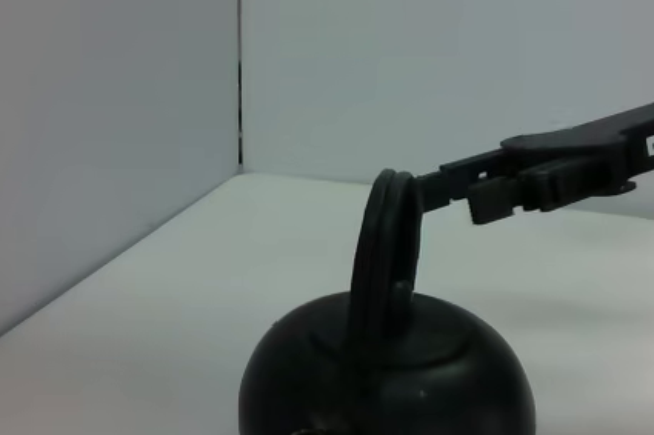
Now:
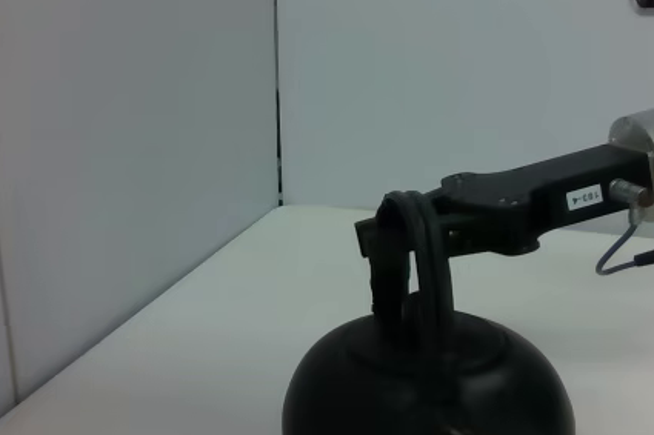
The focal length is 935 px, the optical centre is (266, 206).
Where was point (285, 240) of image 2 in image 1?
[243, 206]
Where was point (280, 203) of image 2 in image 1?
[242, 171]
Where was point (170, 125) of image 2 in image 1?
[130, 87]
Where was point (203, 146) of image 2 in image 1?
[164, 111]
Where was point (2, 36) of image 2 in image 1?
out of view
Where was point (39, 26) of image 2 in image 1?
out of view
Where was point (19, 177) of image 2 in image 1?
out of view
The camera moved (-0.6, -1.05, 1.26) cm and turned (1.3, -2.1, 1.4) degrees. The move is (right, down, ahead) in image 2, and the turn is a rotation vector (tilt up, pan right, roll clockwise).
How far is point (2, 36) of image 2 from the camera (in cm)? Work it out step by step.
Match in image 1: out of view, so can't triangulate
Depth ~ 53.0 cm
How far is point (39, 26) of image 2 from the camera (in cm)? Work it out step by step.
Match in image 1: out of view, so can't triangulate
Depth ~ 55.9 cm
